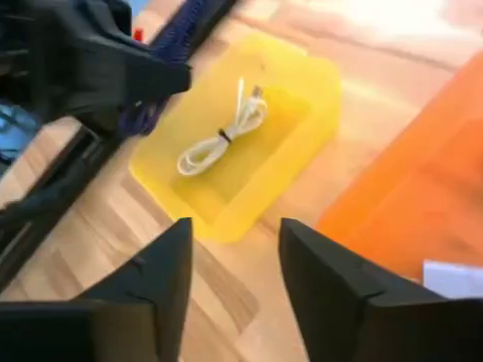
Moving straight along its axis, the tool tip reaches the level of the white card located at column 464, row 279 after 0.073 m.
The TCP must translate sideways to align with the white card located at column 464, row 279, by 0.148 m right.
For the arm to point straight at the white card located at column 464, row 279, its up/down shift in the gripper's own frame is 0.073 m down.
